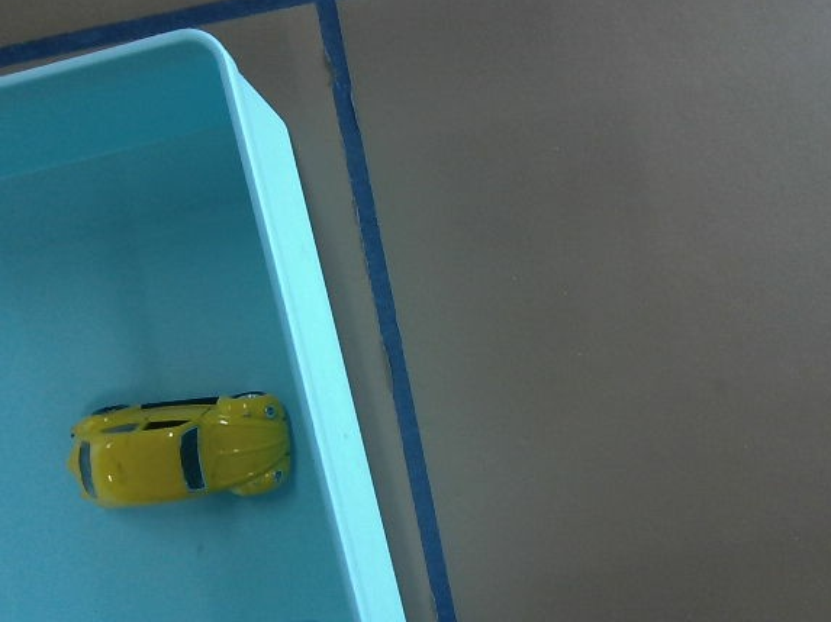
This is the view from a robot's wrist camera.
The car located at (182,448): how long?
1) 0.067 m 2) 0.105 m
2) 0.105 m
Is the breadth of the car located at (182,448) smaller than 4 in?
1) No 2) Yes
2) Yes
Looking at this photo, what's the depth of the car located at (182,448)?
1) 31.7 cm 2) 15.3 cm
1) 31.7 cm
